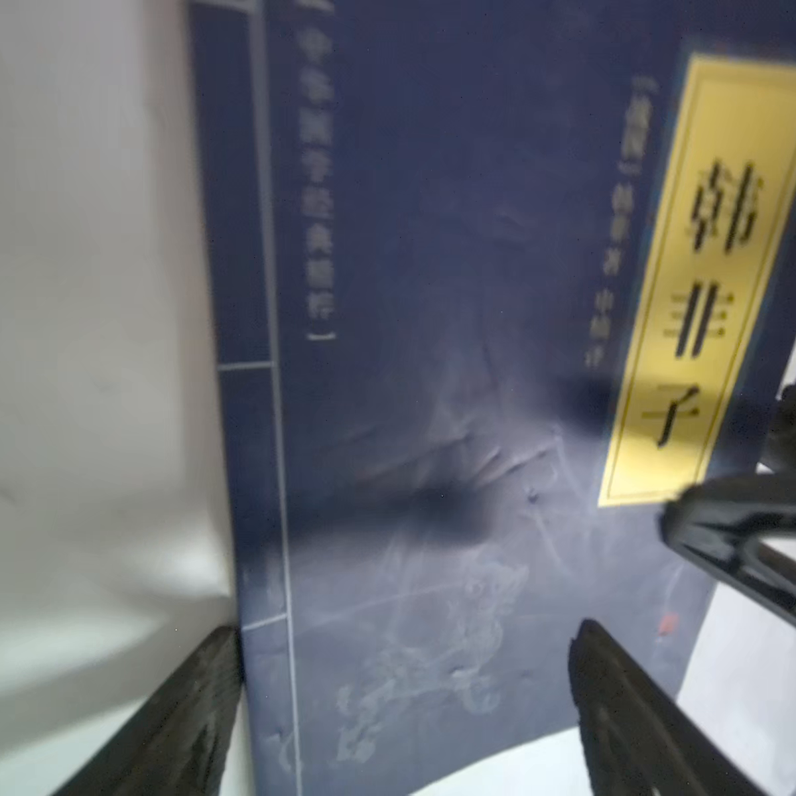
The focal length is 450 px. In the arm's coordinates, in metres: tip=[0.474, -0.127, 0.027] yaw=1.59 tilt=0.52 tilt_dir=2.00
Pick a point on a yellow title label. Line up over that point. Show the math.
Yellow title label: pixel (752, 106)
Where the gripper would land: (380, 595)
Gap right in the image ≈ 0.065 m
Gap up in the image ≈ 0.101 m
Image right, in the arm's axes = (cos(yaw), sin(yaw)) = (cos(1.59), sin(1.59)) = (-0.019, 1.000)
Image up, in the arm's axes = (-sin(yaw), cos(yaw)) = (-1.000, -0.019)
Move = gap right * image right + gap up * image up = 0.065 * (-0.019, 1.000) + 0.101 * (-1.000, -0.019) = (-0.102, 0.063) m
Target = tip + move = (0.474, -0.127) + (-0.102, 0.063) = (0.372, -0.064) m
Length of the move = sqrt((-0.102)^2 + 0.063^2) = 0.120 m
Lined up before the move (within 0.02 m)? 0.120 >= 0.02, so no
